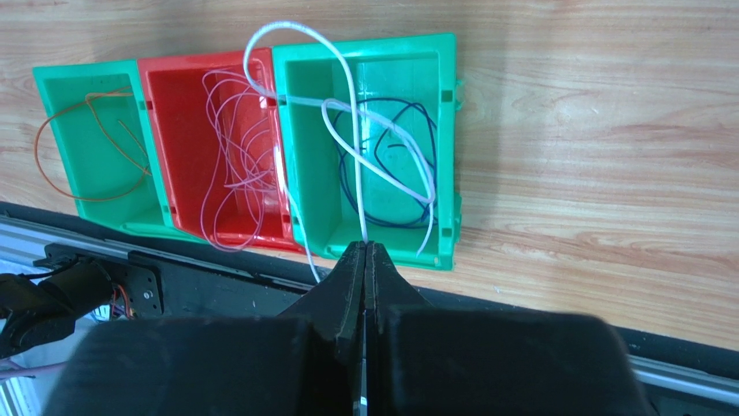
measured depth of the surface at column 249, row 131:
36.3 cm
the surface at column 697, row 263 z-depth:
28.0 cm
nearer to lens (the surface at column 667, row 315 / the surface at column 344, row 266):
the surface at column 344, row 266
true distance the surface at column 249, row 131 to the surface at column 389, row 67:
15.1 cm
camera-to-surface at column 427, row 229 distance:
32.8 cm
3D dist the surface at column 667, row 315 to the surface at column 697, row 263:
5.0 cm
